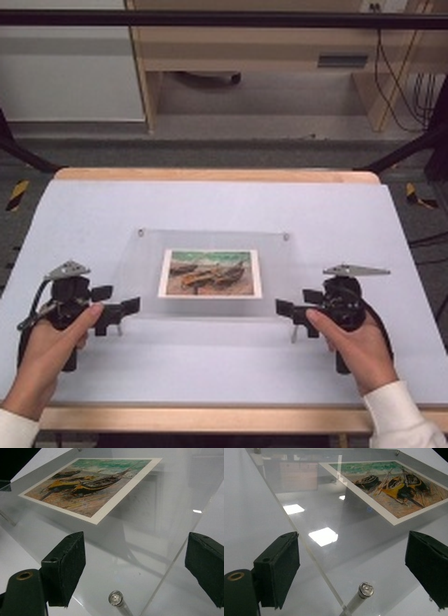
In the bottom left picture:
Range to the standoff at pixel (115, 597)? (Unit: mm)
80
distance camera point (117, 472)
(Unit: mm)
191
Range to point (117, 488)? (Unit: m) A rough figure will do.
0.16
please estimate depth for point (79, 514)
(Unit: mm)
144
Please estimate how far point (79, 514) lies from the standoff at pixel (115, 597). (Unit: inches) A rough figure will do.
3
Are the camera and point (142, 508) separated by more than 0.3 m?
No.
